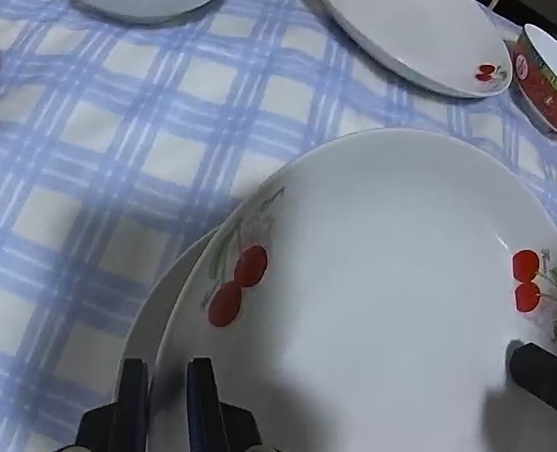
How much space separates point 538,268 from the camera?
0.564ft

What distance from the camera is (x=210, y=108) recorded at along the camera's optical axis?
249 mm

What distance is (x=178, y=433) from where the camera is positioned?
0.116 m

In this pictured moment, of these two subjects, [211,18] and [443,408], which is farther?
[211,18]

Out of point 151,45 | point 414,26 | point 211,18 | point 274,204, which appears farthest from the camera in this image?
point 414,26

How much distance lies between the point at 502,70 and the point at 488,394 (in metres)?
0.269

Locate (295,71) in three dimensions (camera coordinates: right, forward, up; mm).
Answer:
(14, 270, 97)

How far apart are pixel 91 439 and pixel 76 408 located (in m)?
0.114

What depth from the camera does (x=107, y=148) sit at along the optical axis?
0.224 meters

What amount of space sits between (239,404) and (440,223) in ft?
0.348

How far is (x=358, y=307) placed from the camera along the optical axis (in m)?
0.164

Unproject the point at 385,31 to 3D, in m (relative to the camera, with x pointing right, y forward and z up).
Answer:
(0.092, 0.321, 0.152)

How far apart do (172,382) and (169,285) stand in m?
0.067

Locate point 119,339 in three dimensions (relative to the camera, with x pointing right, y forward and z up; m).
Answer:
(-0.073, 0.192, -0.053)

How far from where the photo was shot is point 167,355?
117 millimetres

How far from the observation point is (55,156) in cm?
21.3

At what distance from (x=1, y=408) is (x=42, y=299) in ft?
0.189

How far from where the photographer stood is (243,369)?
0.143m

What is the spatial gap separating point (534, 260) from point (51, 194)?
0.773ft

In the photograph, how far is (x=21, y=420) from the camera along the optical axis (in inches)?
6.42

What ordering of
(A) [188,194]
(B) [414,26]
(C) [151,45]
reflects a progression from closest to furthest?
(A) [188,194]
(C) [151,45]
(B) [414,26]

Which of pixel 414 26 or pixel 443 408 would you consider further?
pixel 414 26

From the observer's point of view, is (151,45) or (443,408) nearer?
(443,408)
